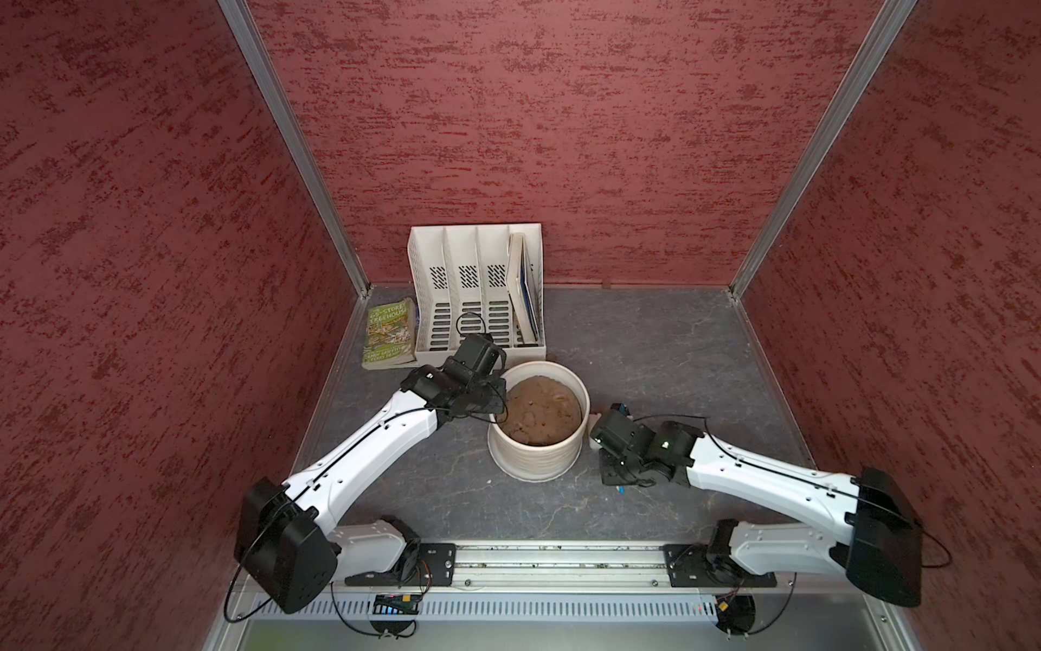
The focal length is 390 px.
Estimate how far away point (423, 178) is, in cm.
98.5
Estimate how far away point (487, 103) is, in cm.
84.4
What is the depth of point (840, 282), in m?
0.865
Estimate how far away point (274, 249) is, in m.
0.848
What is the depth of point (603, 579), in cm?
74.7
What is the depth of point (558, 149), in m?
0.926
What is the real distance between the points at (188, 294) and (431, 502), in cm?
58.2
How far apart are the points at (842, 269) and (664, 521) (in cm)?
66.5
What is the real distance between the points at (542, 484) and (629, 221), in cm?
71.7
